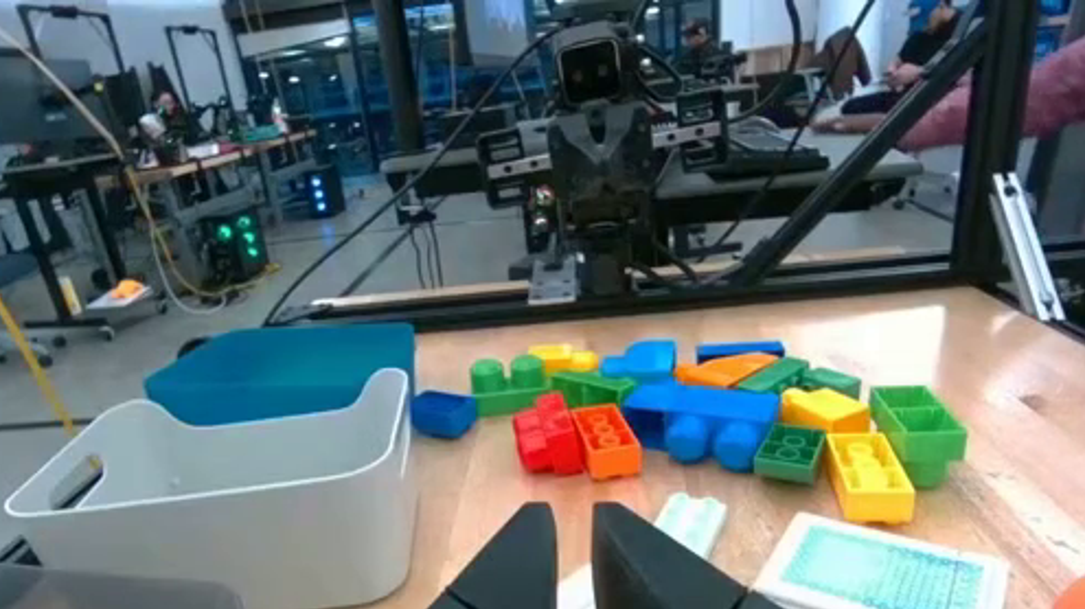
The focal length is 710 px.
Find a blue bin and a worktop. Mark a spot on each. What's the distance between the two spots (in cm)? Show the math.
Blue bin: at (279, 364), depth ≈ 62.7 cm
Worktop: at (1020, 417), depth ≈ 46.0 cm
Offset across the image ≈ 53.7 cm
Depth offset = 62.7 - 46.0 = 16.7 cm
Total distance = √(offset across the image² + depth offset²) = √(53.7² + 16.7²) = 56.2 cm
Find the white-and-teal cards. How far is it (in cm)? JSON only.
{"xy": [882, 590], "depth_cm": 30.3}
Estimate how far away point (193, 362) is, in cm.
57.9
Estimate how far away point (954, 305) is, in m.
0.654
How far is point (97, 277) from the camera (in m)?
3.494
